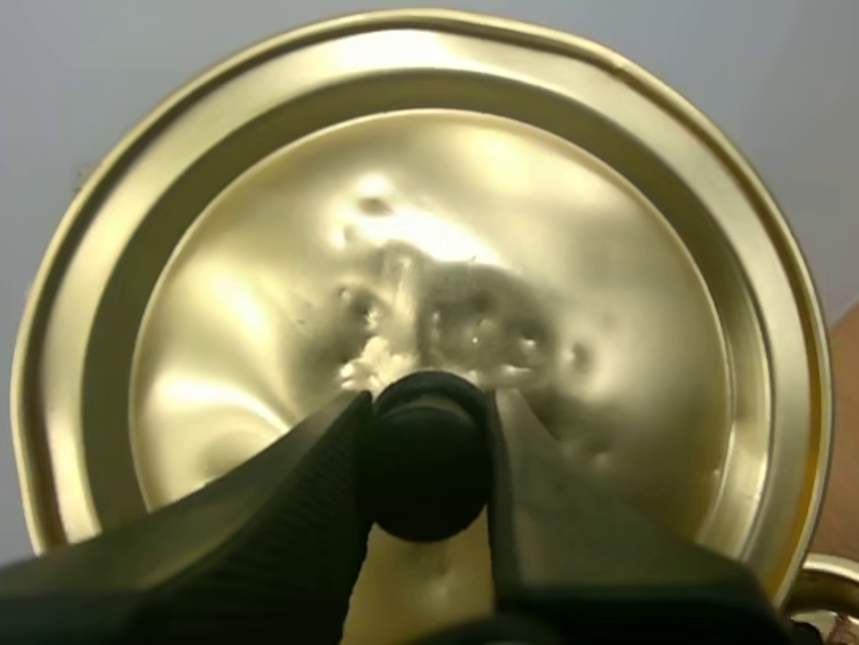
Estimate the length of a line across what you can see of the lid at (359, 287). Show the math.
Physical size ≈ 16.0 cm
Edge pixels: (41, 266), (819, 318)
Size in pixels = √((819 - 41)² + (318 - 266)²) = 780 px
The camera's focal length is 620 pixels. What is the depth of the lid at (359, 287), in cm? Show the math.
Depth = focal length × physical size / size in pixels = 620 × 16.0 / 780 = 12.7 cm
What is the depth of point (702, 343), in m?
0.140
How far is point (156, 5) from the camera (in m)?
0.195
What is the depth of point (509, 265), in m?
0.138
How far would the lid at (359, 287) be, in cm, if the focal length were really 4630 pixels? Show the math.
Depth = focal length × physical size / size in pixels = 4630 × 16.0 / 780 = 95.0 cm
